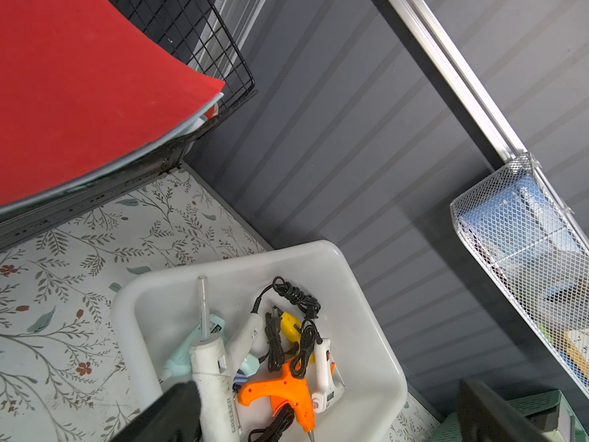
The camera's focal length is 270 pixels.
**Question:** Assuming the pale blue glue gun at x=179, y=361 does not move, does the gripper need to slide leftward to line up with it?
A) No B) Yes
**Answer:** B)

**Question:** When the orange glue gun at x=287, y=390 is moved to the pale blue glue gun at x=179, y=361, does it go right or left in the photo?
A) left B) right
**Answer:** A)

